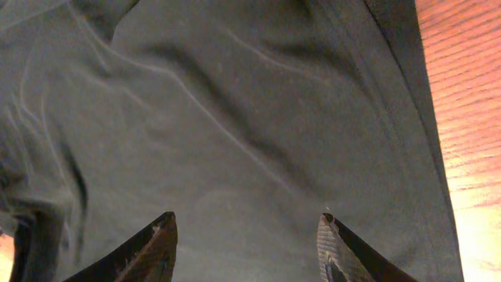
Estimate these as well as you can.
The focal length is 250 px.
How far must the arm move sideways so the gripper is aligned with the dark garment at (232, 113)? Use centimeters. 1.3 cm to the left
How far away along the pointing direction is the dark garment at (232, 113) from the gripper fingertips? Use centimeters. 11.5 cm
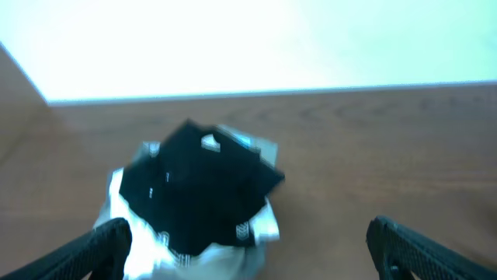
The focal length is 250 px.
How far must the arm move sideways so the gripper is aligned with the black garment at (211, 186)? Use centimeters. 5.5 cm to the left
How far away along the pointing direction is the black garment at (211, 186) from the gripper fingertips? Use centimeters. 22.1 cm
